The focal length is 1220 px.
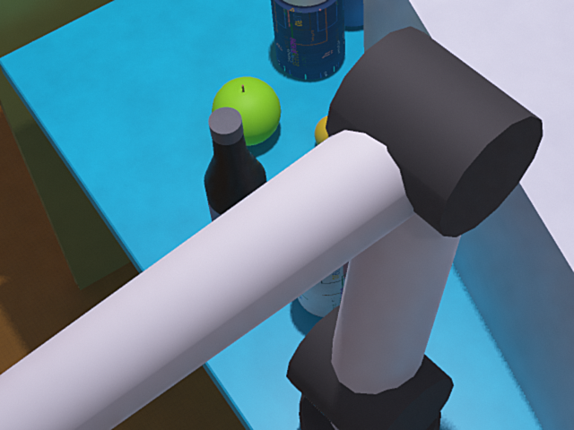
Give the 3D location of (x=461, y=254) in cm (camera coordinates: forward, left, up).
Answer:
(121.9, -17.4, -4.0)

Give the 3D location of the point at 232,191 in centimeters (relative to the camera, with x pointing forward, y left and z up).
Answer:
(114.0, 5.1, 2.2)

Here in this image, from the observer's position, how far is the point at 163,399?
1864 millimetres

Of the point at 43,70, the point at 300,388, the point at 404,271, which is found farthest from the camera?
the point at 43,70

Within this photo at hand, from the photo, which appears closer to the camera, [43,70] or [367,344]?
[367,344]

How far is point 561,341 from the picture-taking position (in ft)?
3.348

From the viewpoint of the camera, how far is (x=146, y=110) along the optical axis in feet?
4.563

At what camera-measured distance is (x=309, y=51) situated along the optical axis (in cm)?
135.2

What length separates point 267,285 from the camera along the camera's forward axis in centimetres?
82.8

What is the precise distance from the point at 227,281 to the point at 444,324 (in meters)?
0.449

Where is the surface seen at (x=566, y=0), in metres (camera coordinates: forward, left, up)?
(1.084, -0.248, 0.191)

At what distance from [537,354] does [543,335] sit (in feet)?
0.127

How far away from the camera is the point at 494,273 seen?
1135mm

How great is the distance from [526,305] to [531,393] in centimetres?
11.9

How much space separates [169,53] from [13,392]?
665 millimetres

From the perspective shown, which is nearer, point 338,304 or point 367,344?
point 367,344

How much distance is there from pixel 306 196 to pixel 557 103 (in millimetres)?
307

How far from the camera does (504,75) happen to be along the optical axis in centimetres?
104.4

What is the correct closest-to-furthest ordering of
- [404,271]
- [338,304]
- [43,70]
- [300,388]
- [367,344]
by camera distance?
[404,271], [367,344], [300,388], [338,304], [43,70]

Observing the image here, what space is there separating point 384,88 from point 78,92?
67.5 cm

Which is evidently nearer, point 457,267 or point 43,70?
point 457,267

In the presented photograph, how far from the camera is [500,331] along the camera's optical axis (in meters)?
1.181

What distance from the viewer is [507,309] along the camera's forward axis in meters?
1.136
